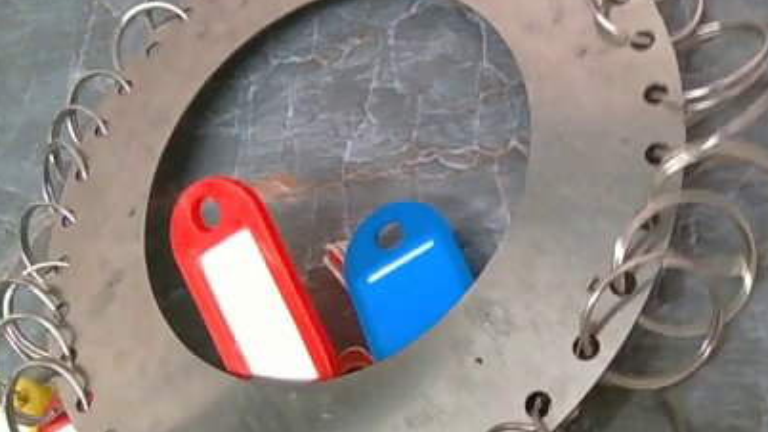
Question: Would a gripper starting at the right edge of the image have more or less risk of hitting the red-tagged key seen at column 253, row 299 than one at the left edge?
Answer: Less

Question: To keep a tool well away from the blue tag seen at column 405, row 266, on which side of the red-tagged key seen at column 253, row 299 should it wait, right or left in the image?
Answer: Left

